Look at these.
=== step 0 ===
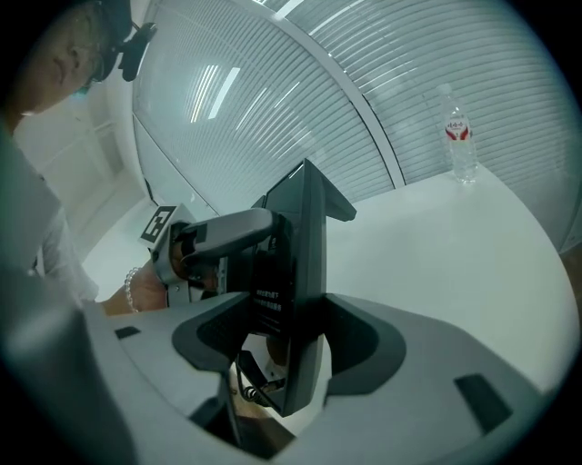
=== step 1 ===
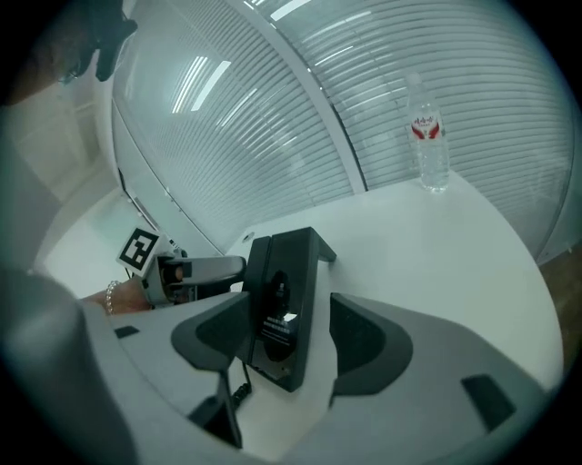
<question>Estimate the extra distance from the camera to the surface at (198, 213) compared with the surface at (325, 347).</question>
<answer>25.2 inches</answer>
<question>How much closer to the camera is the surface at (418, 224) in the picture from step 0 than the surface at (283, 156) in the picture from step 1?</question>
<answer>6.2 inches</answer>
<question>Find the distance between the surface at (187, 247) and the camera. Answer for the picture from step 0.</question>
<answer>4.5 inches</answer>
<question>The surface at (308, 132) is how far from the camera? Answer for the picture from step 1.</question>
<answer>13.2 inches</answer>
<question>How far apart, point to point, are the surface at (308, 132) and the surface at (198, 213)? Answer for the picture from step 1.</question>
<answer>32.5 inches</answer>
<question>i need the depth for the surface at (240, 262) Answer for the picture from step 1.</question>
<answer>5.9 inches</answer>
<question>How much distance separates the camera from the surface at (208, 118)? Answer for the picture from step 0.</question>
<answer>17.8 inches</answer>
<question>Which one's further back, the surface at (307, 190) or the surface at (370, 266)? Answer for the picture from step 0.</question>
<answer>the surface at (370, 266)</answer>
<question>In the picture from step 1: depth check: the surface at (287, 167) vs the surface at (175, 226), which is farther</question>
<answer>the surface at (175, 226)</answer>
